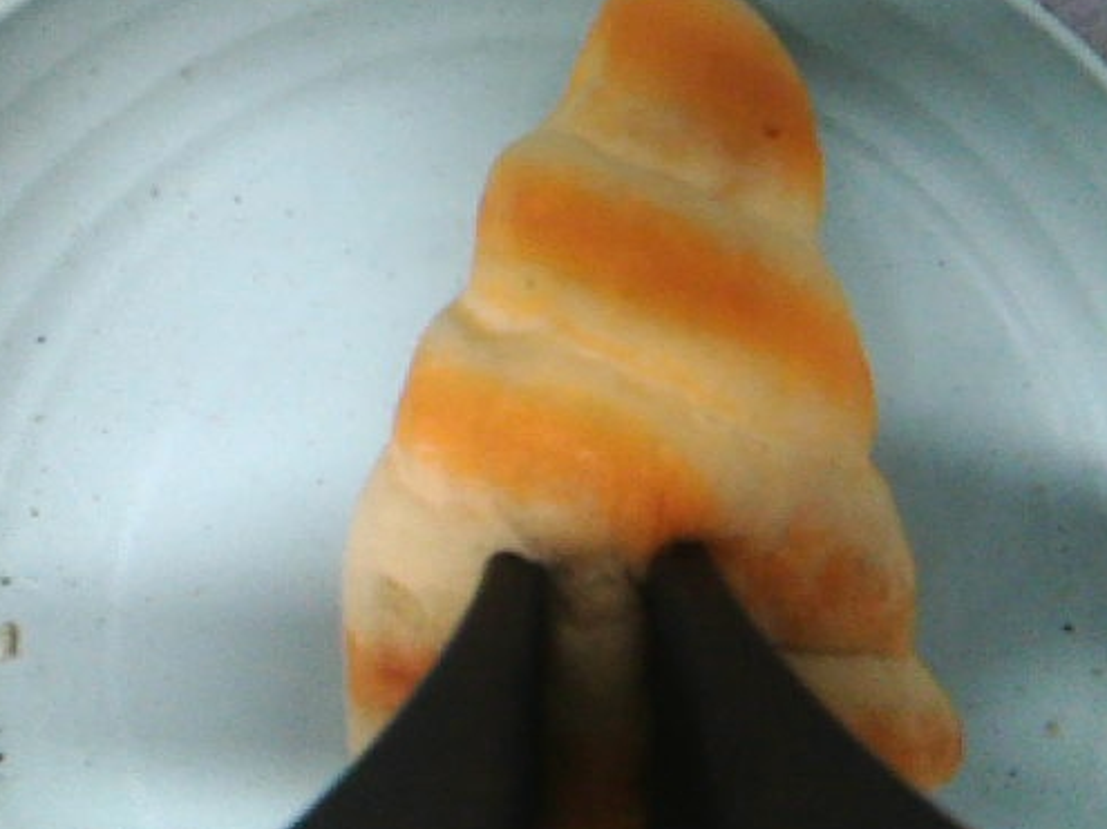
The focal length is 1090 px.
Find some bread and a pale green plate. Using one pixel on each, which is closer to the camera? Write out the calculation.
Bread: at (645, 374), depth ≈ 11.9 cm
Pale green plate: at (177, 182), depth ≈ 15.1 cm
Depths: 11.9 < 15.1
Closer: bread
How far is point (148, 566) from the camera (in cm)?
15.1
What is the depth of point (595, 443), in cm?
11.5
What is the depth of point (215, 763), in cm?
15.1
